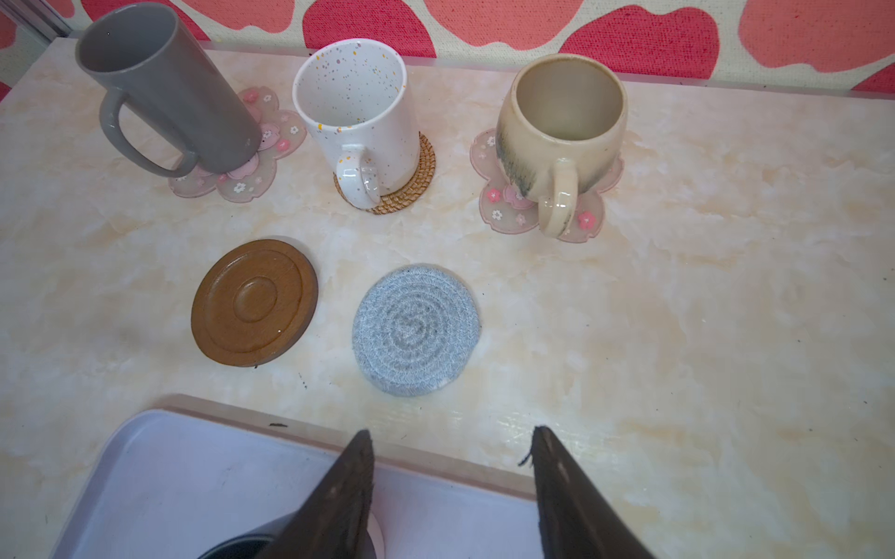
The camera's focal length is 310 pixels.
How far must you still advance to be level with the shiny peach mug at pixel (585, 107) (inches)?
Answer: 9.3 inches
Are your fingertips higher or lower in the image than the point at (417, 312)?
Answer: Lower
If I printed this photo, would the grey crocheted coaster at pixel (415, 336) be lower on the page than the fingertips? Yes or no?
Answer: No
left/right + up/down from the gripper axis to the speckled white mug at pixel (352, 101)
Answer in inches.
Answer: Left 3.5 inches, then up 3.3 inches
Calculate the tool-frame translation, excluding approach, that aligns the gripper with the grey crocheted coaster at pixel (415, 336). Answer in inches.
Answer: Left 1.1 inches, then down 3.1 inches
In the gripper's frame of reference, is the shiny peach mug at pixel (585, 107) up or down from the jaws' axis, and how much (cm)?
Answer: Up 8.1 centimetres
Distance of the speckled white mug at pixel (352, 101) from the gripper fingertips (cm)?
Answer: 29.8 centimetres
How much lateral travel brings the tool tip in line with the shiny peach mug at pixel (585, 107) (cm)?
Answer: Right 11.9 centimetres
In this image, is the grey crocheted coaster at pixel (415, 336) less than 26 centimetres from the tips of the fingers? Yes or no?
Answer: Yes
